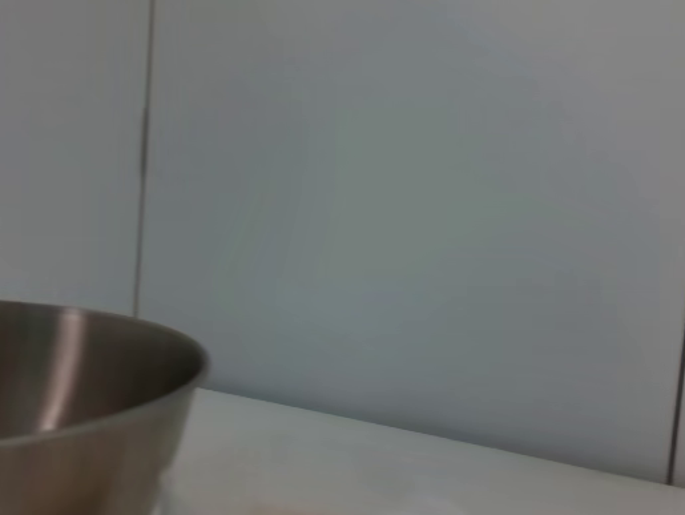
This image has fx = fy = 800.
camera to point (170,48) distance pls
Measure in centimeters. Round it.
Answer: Around 62 centimeters.
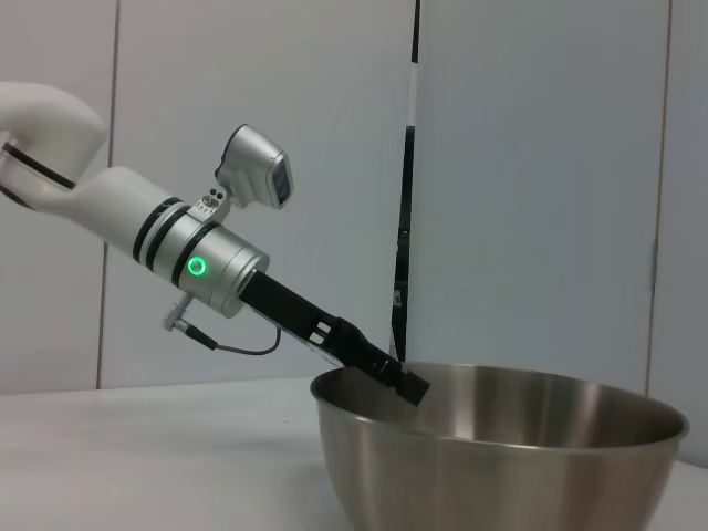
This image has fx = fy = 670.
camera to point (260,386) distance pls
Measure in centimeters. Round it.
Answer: Around 84 centimeters.
